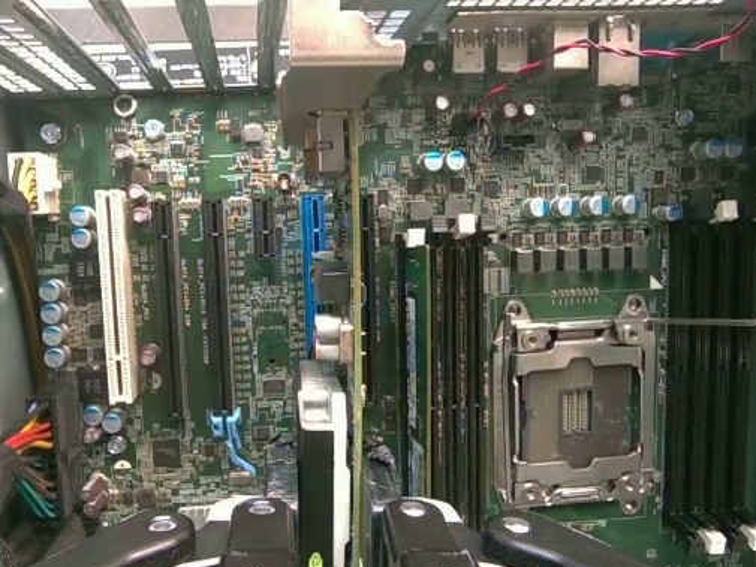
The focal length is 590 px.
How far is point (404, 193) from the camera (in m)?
0.25
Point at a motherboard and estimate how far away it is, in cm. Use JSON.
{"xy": [541, 223], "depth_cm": 25.4}
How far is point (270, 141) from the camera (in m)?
0.24
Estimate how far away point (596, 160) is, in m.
0.25
